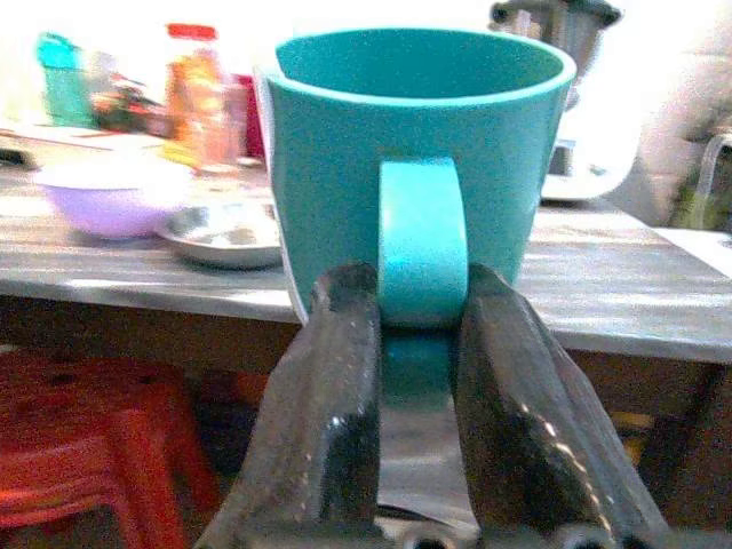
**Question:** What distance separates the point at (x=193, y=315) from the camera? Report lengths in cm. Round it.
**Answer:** 39 cm.

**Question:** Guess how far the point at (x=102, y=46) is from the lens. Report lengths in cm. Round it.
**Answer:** 98 cm.

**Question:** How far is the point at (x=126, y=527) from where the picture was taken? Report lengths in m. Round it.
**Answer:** 0.66 m.

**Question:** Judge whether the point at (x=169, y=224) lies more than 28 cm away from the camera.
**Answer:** Yep.

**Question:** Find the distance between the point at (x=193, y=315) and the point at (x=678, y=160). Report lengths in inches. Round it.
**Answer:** 39 in.

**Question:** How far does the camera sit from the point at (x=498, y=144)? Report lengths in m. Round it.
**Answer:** 0.09 m.

